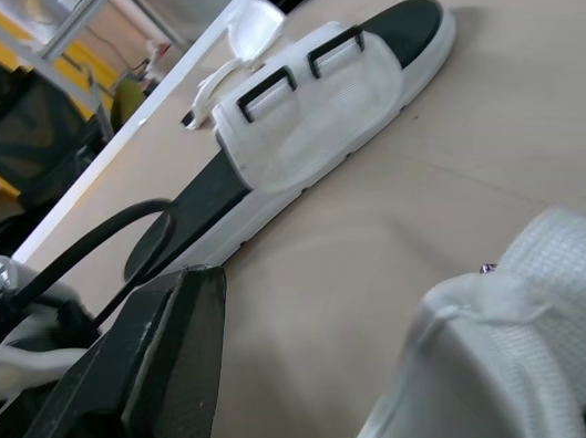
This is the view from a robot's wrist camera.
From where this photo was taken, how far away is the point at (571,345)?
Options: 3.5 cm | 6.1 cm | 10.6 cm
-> 6.1 cm
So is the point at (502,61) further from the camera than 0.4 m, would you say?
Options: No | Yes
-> No
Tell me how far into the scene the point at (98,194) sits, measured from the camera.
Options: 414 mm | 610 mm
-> 610 mm
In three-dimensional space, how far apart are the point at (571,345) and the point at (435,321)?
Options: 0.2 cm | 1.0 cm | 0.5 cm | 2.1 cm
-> 2.1 cm
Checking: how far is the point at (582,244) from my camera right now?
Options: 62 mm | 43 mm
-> 62 mm
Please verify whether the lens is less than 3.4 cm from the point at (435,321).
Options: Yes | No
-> No
